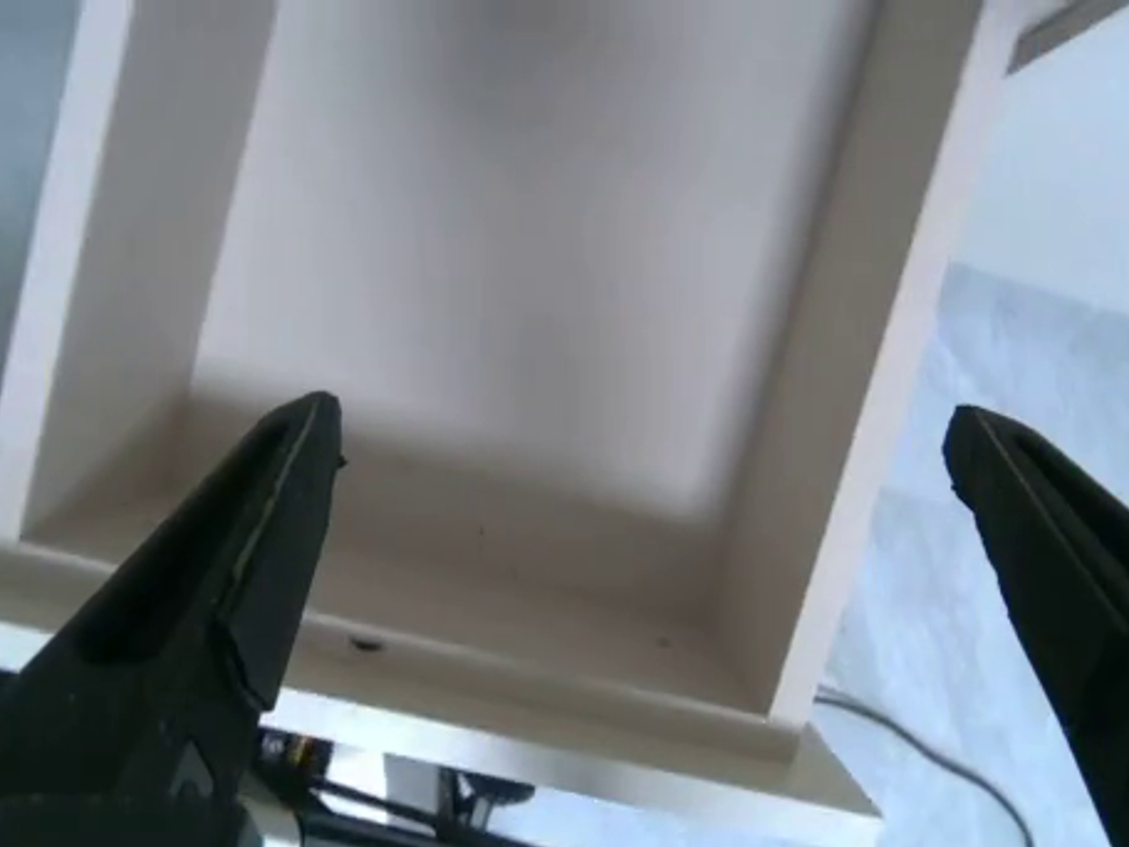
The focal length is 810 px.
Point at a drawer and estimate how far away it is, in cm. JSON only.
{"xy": [558, 224], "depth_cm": 43.9}
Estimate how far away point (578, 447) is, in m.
0.458
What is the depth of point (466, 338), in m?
0.445
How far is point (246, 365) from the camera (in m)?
0.437
